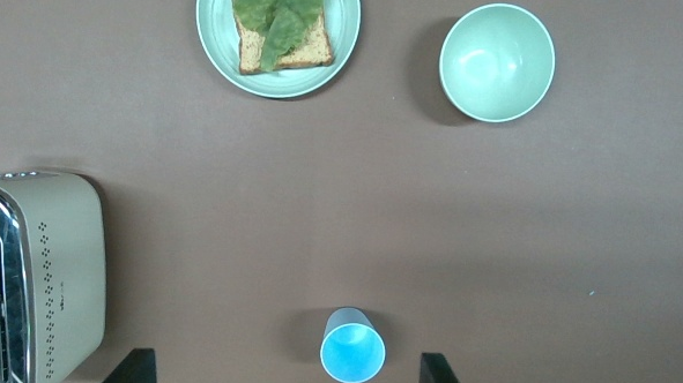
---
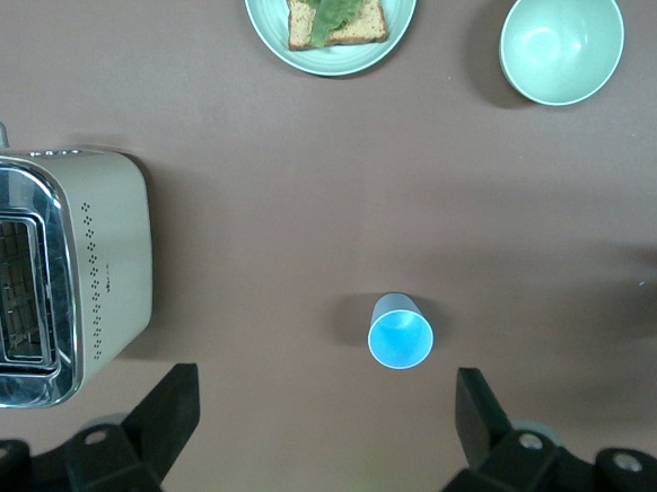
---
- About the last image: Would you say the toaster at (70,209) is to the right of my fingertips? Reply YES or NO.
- NO
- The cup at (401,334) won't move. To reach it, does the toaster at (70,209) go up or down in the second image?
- down
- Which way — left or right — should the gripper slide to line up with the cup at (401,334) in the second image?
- right
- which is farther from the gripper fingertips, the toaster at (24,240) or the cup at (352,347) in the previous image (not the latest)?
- the cup
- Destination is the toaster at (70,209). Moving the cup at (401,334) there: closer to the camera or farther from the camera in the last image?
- closer
